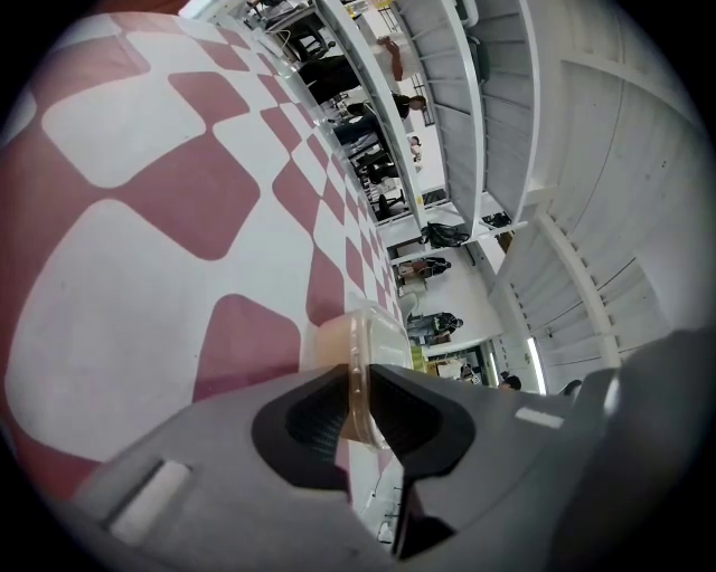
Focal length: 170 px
> From the camera, how far is the surface at [215, 193] (m)? Number only.
0.08
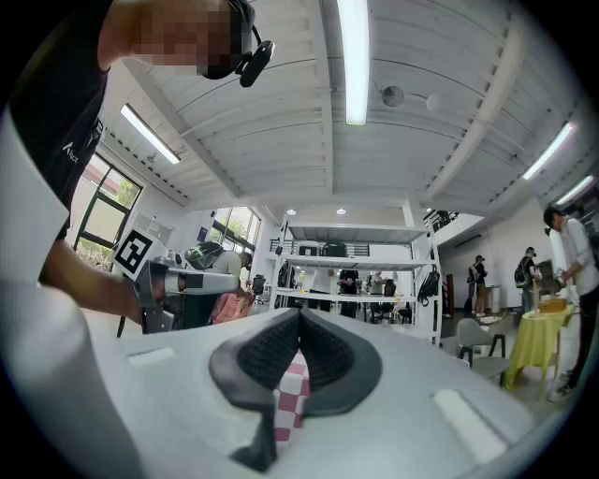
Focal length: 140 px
> From the camera, how far is the surface at [321, 280] (m)? Number only.
2.37
